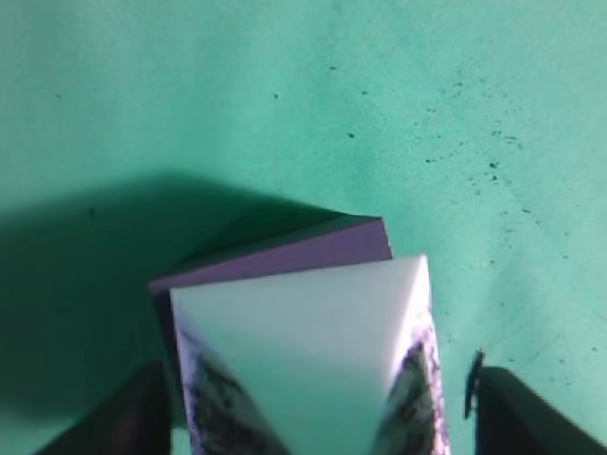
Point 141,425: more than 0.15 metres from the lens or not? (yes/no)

No

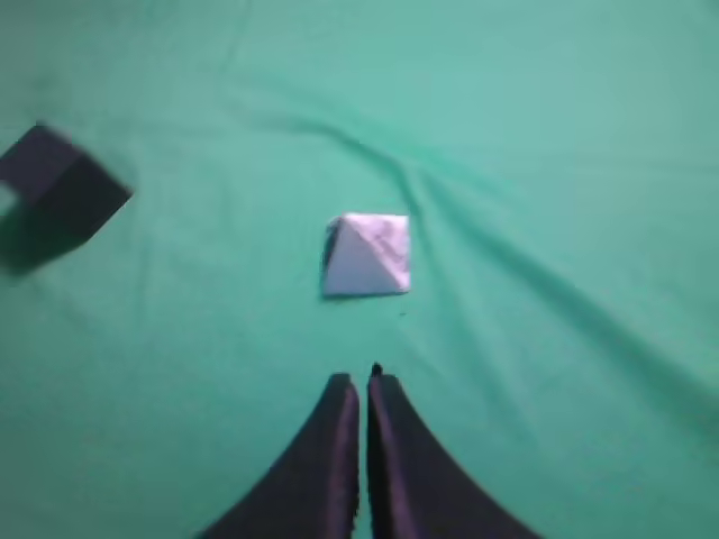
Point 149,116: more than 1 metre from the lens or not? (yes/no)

No

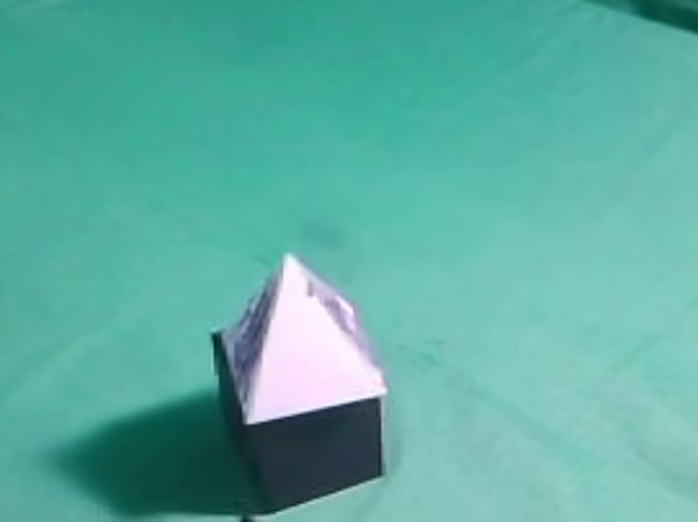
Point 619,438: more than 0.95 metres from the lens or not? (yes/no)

No

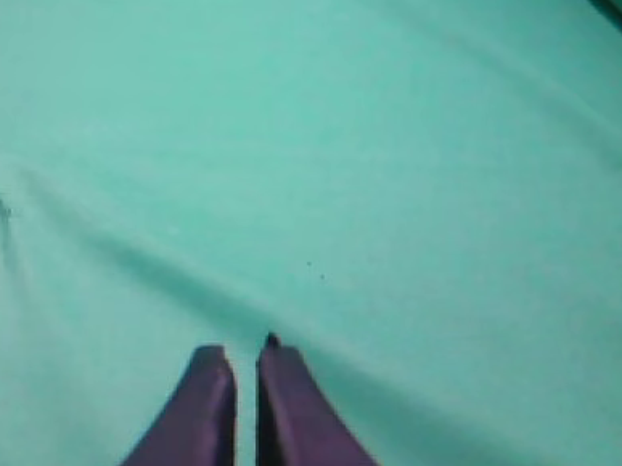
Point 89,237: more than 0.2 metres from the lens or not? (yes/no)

Yes

